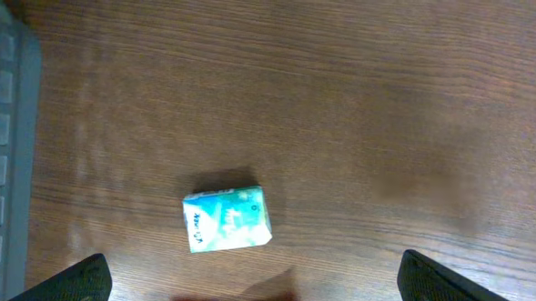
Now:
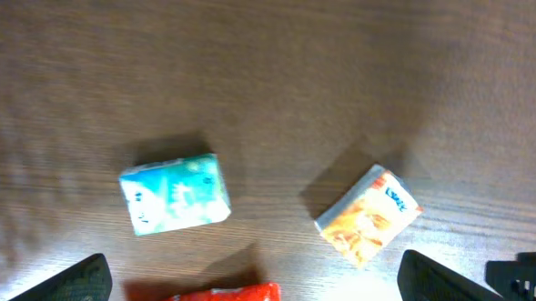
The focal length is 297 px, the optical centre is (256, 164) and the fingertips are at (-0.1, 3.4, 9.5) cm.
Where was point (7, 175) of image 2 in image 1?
[93, 195]
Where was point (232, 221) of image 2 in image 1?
[272, 247]
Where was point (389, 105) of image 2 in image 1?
[412, 151]
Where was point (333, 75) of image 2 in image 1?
[362, 124]
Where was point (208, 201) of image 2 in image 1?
[254, 225]
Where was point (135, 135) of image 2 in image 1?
[196, 168]
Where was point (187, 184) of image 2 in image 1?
[238, 209]
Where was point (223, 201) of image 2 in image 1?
[266, 226]
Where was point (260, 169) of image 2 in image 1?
[298, 201]
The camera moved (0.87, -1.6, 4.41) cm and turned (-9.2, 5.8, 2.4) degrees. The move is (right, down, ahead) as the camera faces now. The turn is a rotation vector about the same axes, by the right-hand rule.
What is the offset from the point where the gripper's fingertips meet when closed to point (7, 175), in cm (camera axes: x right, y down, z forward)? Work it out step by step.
In image 1: (93, 195)
Lens distortion: small
Without the rotation = (93, 195) rotated by (9.2, -5.8, -2.4) degrees = (53, 155)
Disparity in x = 53 - 7 = 46 px
Pixels from centre = 53 - 256 = -203 px
Depth = (focal length * move right - pixels from centre * move ahead) / disparity = (297 * 0.87 - (-203) * 4.41) / 46 = (258.39 - (-895.23)) / 46 = 1153.62 / 46 = 25.1 cm
Right of the camera: about -21.4 cm
Down from the camera: about 0.9 cm
Offset = (right, down, depth) - fingertips = (-21.4, 0.9, 25.1) - (-0.1, 3.4, 9.5) = (-21.3, -2.5, 15.6) cm
Between the fingers? no
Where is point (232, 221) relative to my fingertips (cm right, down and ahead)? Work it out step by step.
In image 1: (272, 247)
Lens distortion: small
Without the rotation = (272, 247) rotated by (9.2, -5.8, -2.4) degrees = (244, 197)
Disparity in y = 197 - 221 = -24 px
Pixels from centre = 197 - 164 = 33 px
Depth = (focal length * move down - pixels from centre * move ahead) / disparity = (297 * (-1.6) - 33 * 4.41) / (-24) = (-475.2 - 145.53) / (-24) = -620.73 / (-24) = 25.9 cm
Right of the camera = (x - centre x) * depth / focal length = (232 - 256) * 25.9 / 297 = -2.1 cm
Down from the camera = (y - centre y) * depth / focal length = (221 - 164) * 25.9 / 297 = 5.0 cm
Offset = (right, down, depth) - fingertips = (-2.1, 5.0, 25.9) - (-0.1, 3.4, 9.5) = (-2.0, 1.6, 16.4) cm
Between the fingers? no
